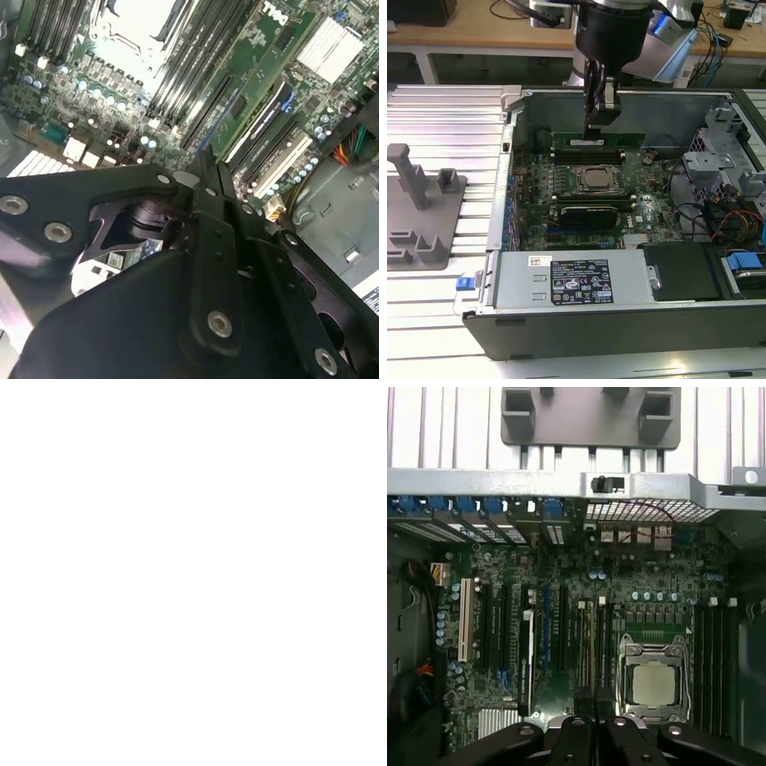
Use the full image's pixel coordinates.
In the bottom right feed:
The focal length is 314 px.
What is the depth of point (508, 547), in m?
0.339
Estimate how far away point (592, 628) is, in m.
0.328
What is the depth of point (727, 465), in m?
0.362
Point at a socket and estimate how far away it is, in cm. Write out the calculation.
Position in the image: (653, 683)
Opposite edges: (653, 644), (653, 721)
Size in the image = 721 - 644 = 77 px
Actual size: about 7.9 cm
Depth = focal length * actual size / size in the image = 314 * 7.9 / 77 = 32.2 cm
